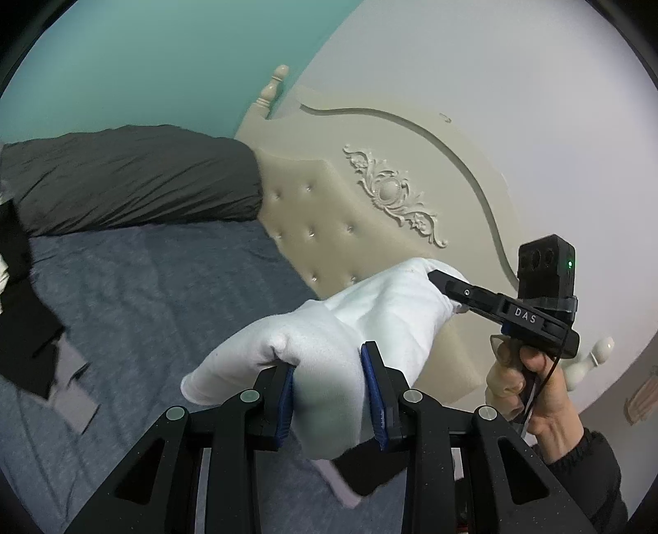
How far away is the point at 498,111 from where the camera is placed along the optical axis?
384mm

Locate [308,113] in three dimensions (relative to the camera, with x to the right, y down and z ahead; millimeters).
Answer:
(-69, -501, 649)

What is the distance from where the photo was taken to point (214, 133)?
809 millimetres

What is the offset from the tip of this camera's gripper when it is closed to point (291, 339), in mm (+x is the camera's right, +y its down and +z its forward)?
(-15, -11, -34)

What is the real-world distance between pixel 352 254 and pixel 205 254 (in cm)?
38.7

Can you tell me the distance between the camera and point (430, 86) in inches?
18.20

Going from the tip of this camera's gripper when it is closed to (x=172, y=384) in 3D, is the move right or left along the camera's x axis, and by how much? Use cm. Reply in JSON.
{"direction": "left", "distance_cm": 27.6}

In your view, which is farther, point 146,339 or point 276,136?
point 276,136

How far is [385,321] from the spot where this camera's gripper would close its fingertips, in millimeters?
32

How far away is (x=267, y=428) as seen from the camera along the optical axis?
0.06m

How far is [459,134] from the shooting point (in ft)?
1.40

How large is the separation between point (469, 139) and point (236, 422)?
60.7cm

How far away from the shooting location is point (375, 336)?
0.13 meters

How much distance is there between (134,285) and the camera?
42.1 cm

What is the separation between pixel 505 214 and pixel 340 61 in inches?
27.56

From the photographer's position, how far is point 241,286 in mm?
606

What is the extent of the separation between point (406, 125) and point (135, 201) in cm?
69.1

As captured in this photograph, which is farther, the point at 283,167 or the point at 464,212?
the point at 283,167

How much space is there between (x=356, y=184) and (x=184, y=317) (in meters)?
0.50

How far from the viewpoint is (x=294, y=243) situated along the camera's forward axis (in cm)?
72.6

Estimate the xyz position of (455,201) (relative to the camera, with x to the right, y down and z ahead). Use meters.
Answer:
(0.259, -0.160, 0.464)

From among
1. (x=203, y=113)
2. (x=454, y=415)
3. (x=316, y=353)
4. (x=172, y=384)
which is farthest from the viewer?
(x=203, y=113)

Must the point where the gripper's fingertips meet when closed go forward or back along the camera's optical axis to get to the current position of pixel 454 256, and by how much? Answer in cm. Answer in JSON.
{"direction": "forward", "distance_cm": 36.1}

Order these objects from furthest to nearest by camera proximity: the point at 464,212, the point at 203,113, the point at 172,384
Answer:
1. the point at 203,113
2. the point at 464,212
3. the point at 172,384

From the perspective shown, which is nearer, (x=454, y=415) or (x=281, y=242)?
(x=454, y=415)

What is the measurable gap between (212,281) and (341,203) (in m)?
0.37

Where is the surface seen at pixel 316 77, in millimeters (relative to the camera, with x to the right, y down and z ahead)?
(-51, -694, 669)
